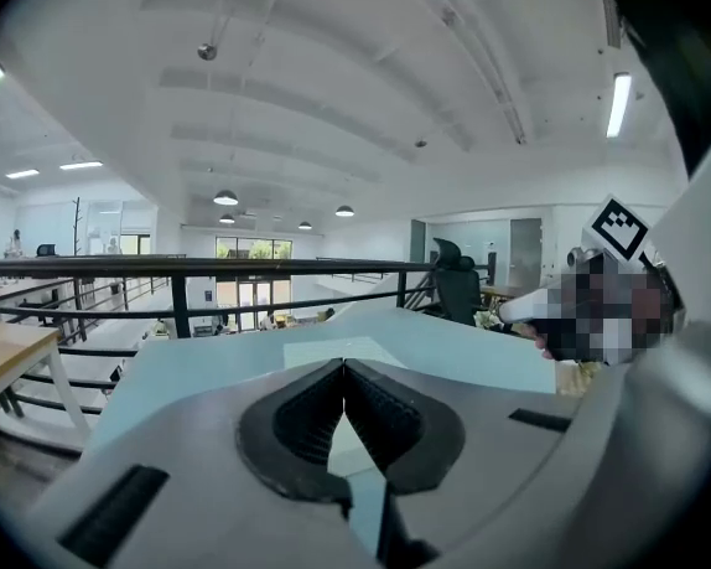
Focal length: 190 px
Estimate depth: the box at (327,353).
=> Maybe 0.453 metres.
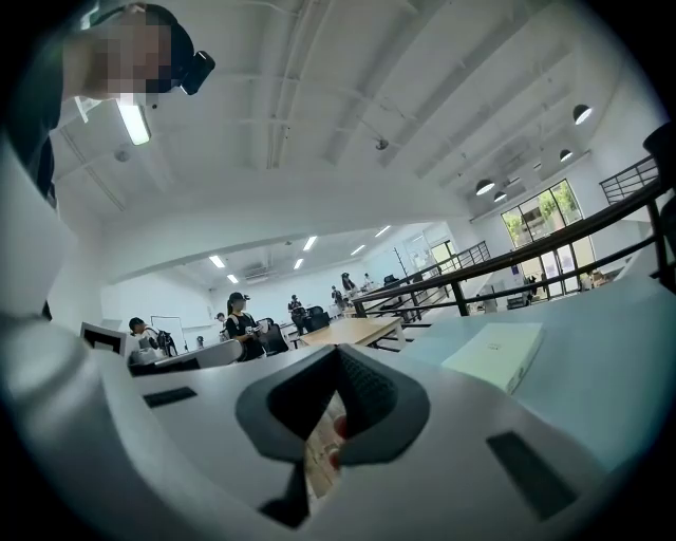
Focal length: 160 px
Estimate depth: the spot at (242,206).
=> Maybe 1.976 metres.
